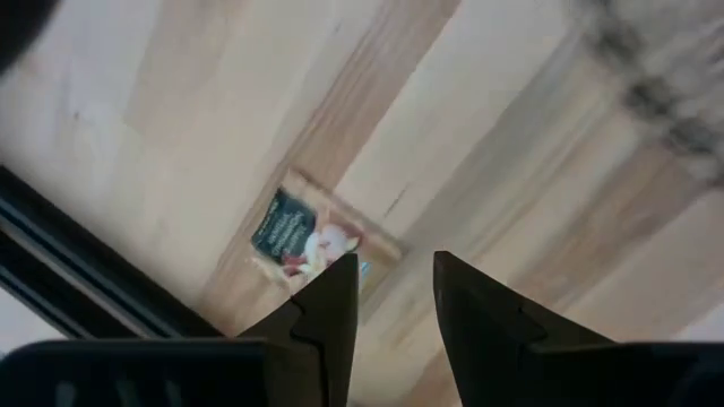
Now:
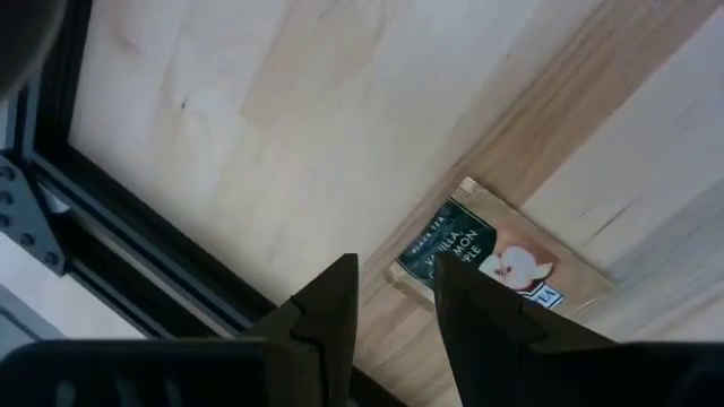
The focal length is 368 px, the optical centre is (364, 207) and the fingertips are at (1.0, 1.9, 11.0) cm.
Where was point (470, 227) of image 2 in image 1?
[297, 208]
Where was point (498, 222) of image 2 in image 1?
[317, 204]
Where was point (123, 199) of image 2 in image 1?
[25, 196]
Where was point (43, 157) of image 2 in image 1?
out of view
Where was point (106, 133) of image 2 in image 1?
[14, 140]
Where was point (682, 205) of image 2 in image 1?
[441, 184]
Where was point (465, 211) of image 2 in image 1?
[293, 197]
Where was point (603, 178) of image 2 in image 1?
[386, 166]
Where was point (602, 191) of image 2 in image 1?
[387, 176]
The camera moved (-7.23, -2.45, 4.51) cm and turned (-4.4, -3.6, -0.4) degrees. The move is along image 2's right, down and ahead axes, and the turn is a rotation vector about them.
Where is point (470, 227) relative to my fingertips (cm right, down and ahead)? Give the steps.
Same point in image 1: (297, 208)
Lens distortion: small
Corrected for the turn = (297, 208) rotated by (4.4, 3.6, 0.4) degrees = (321, 179)
Disparity in x = 321 - 470 = -149 px
Pixels from centre = 321 - 364 = -43 px
Depth = (focal length × move right - pixels from centre × move ahead) / disparity = (368 × (-7.23) - (-43) × 4.51) / (-149) = (-2660.64 - (-193.93)) / (-149) = -2466.71 / (-149) = 16.6 cm
Right of the camera = (x - centre x) × depth / focal length = (470 - 364) × 16.6 / 368 = 4.8 cm
Down from the camera = (y - centre y) × depth / focal length = (227 - 207) × 16.6 / 368 = 0.9 cm
From the fingertips = (right, down, depth) - fingertips = (4.8, 0.9, 16.6) - (1.0, 1.9, 11.0) = (3.8, -1.0, 5.6) cm
Between the fingers? no
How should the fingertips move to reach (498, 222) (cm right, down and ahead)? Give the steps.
Same point in image 1: (317, 204)
Lens distortion: small
Corrected for the turn = (317, 204) rotated by (4.4, 3.6, 0.4) degrees = (340, 176)
Disparity in x = 340 - 498 = -158 px
Pixels from centre = 340 - 364 = -24 px
Depth = (focal length × move right - pixels from centre × move ahead) / disparity = (368 × (-7.23) - (-24) × 4.51) / (-158) = (-2660.64 - (-108.24)) / (-158) = -2552.4 / (-158) = 16.2 cm
Right of the camera = (x - centre x) × depth / focal length = (498 - 364) × 16.2 / 368 = 5.9 cm
Down from the camera = (y - centre y) × depth / focal length = (222 - 207) × 16.2 / 368 = 0.7 cm
From the fingertips = (right, down, depth) - fingertips = (5.9, 0.7, 16.2) - (1.0, 1.9, 11.0) = (4.9, -1.2, 5.2) cm
Between the fingers? no
